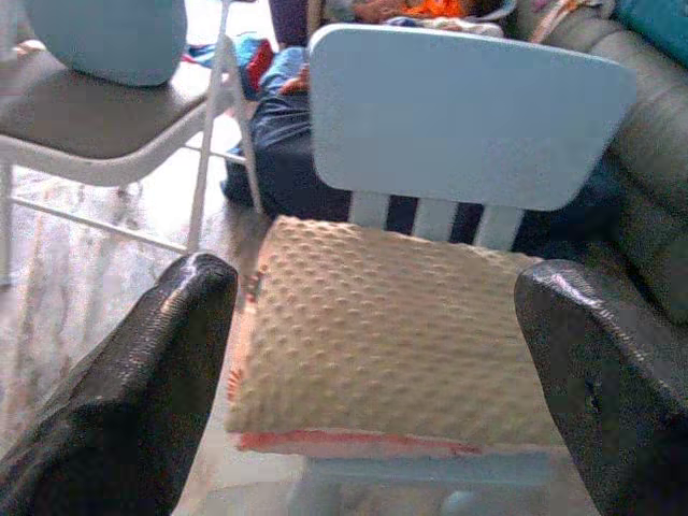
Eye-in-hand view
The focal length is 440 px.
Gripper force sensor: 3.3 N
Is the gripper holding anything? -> No, there is nothing between its fingers.
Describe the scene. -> A small pale blue chair stands between two dark gripper fingers, with a beige, bumpy-textured cloth or cushion on its seat. Another chair with a metal frame is at the left, and a grey couch is at the right. Dark blue fabric and a colorful jumble of items fill the background.
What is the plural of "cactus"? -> Cacti or cactuses
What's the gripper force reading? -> 3.3 N
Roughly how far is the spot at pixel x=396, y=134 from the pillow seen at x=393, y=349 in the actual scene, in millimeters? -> 244 millimeters.
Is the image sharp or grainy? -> Grainy
